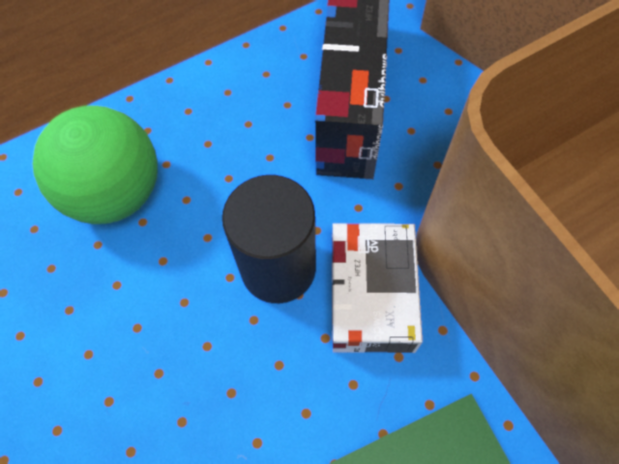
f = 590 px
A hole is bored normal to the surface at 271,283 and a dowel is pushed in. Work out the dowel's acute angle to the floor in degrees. 0 deg
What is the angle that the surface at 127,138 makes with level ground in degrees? 48 deg
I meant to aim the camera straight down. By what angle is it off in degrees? 24 deg
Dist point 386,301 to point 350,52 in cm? 14 cm
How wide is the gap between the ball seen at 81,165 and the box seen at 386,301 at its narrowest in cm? 10 cm
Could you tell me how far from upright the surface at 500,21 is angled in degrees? 0 deg
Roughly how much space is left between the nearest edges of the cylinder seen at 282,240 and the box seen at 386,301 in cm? 1 cm
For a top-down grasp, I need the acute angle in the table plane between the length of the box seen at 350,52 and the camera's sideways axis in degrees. 85 deg
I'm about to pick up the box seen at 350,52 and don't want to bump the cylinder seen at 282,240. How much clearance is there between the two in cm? 4 cm
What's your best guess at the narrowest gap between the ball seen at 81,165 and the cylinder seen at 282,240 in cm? 6 cm
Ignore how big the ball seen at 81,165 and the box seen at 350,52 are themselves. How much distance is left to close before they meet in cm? 9 cm
